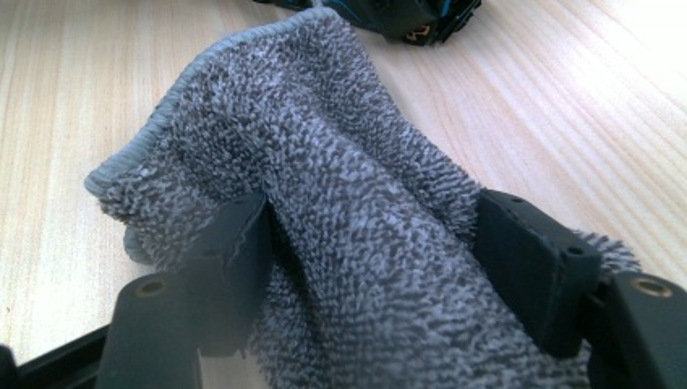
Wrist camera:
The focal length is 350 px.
Can you tell how far the spot at (569, 78) is from the camera? ~15.1 cm
Which is nearest the camera out of the spot at (503, 122) and the spot at (261, 218)? the spot at (261, 218)
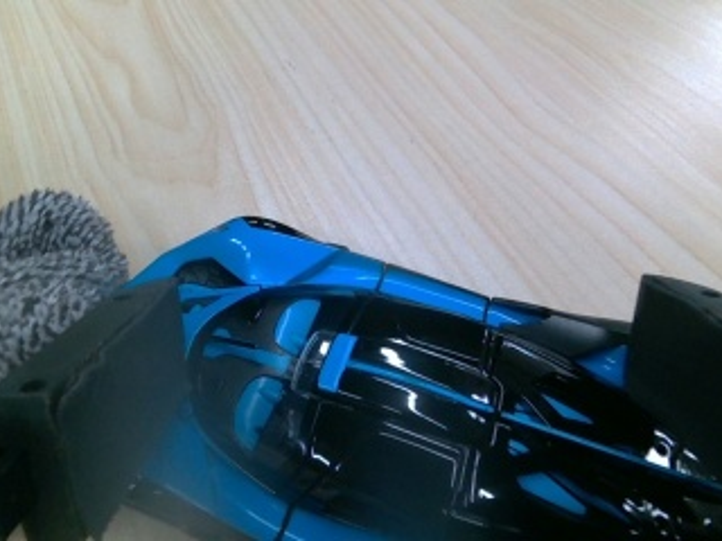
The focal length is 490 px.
Can you tell how far the spot at (450, 501) is from the camera? ~7.8 cm
Which is nearest the camera out of the spot at (391, 48) and the spot at (102, 411)? the spot at (102, 411)
